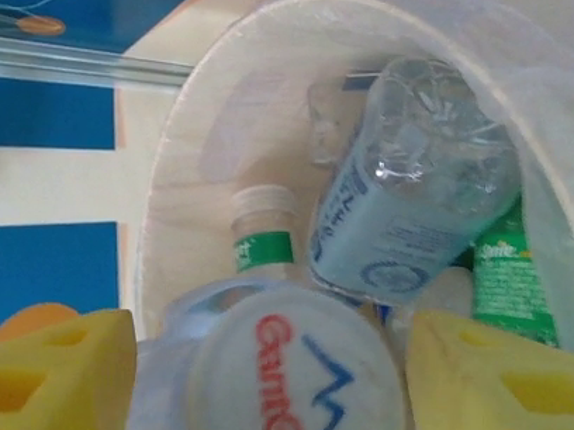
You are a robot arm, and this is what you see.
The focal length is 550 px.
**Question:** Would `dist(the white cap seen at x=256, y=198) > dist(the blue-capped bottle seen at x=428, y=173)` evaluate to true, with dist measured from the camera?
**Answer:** Yes.

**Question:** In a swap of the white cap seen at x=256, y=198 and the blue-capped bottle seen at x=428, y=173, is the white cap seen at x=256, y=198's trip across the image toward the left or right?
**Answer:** Right.

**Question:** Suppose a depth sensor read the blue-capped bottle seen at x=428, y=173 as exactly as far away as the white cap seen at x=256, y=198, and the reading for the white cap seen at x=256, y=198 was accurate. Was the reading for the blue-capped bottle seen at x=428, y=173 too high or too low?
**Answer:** Too high.

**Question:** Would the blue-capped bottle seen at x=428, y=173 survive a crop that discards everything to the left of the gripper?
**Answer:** Yes.

